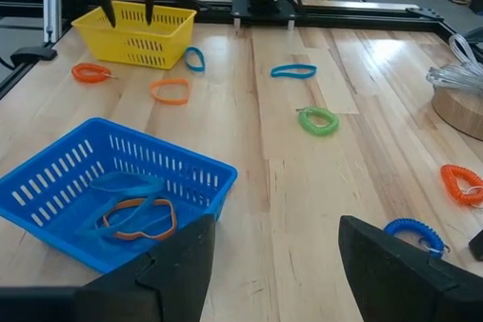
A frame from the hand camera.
What's the depth of the orange coil seen at [452, 171] in this frame? No need to be exact. Reply in plain English.
=> From where the picture was taken, the orange coil seen at [452, 171] is about 33 centimetres away.
Which is nearer to us in this shot, the yellow tray seen at [138, 44] or the blue tray seen at [43, 196]? Reply in plain English.
=> Between the yellow tray seen at [138, 44] and the blue tray seen at [43, 196], the one that comes first in depth is the blue tray.
To pick up the orange coil seen at [452, 171], how wide is it across? No need to be exact. Reply in plain English.
=> Side to side, the width of the orange coil seen at [452, 171] is about 5 centimetres.
If you stretched a string from the orange coil seen at [452, 171] straight to the yellow tray seen at [138, 44], how long would it be? No need to be exact. Reply in plain English.
=> As the crow flies, the orange coil seen at [452, 171] to the yellow tray seen at [138, 44] is 44 centimetres.
